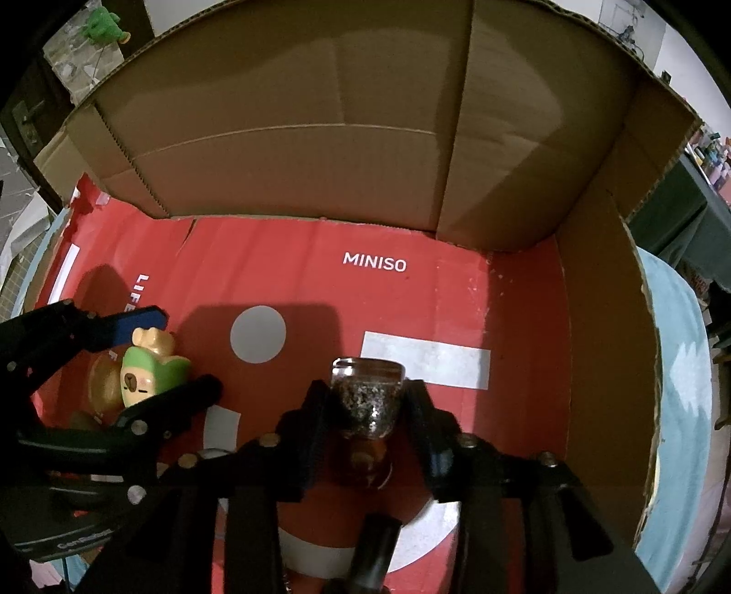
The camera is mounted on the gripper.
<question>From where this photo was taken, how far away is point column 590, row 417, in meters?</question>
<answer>0.074 meters</answer>
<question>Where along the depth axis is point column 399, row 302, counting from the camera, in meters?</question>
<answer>0.143 meters</answer>
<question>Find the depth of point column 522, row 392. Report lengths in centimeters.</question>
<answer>11.4 centimeters</answer>
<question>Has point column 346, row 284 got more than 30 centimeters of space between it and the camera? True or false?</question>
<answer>false</answer>
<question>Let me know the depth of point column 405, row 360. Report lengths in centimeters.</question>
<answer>13.3 centimeters</answer>
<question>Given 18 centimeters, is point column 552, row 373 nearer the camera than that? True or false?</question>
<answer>true</answer>
